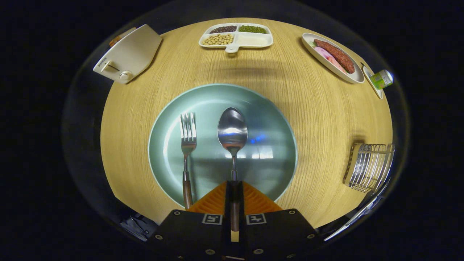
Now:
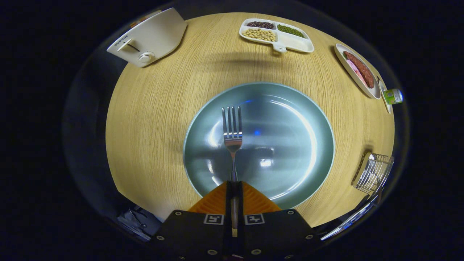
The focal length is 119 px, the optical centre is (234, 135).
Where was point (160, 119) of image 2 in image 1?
[137, 128]
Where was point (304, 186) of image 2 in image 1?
[270, 187]
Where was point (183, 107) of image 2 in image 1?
[153, 117]
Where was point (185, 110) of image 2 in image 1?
[154, 119]
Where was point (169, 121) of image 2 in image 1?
[143, 130]
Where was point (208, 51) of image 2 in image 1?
[173, 65]
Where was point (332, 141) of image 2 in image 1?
[293, 134]
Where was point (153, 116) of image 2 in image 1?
[133, 127]
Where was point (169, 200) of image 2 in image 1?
[151, 201]
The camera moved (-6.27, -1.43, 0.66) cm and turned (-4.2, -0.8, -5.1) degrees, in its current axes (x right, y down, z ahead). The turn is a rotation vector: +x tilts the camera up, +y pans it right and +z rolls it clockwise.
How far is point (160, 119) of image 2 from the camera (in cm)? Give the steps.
In image 1: (137, 128)
Lens distortion: too large to triangulate
Depth by eye ~ 17.7 cm
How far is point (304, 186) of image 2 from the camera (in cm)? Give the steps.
In image 1: (270, 187)
Lens distortion: too large to triangulate
Depth by eye ~ 14.5 cm
